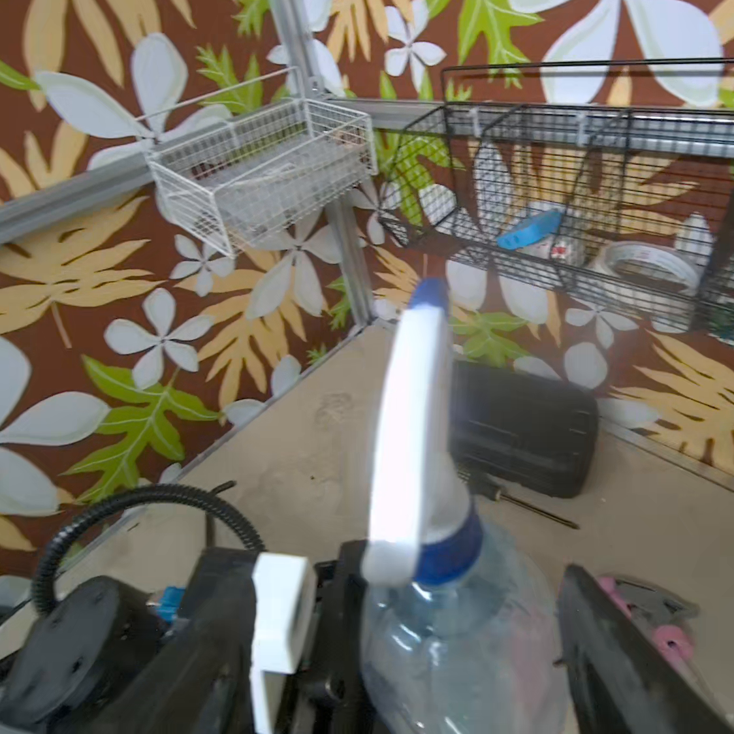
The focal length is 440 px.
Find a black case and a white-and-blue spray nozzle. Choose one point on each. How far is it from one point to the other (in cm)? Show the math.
Black case: pixel (521, 419), depth ≈ 58.7 cm
White-and-blue spray nozzle: pixel (421, 501), depth ≈ 11.7 cm
Difference in the image plane ≈ 16.3 cm
Depth difference = 58.7 - 11.7 = 47.0 cm
Total distance = sqrt(difference in the image plane^2 + depth difference^2) = sqrt(16.3^2 + 47.0^2) = 49.7 cm
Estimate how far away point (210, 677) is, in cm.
7.5
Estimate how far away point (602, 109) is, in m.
0.42
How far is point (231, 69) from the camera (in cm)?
62.7
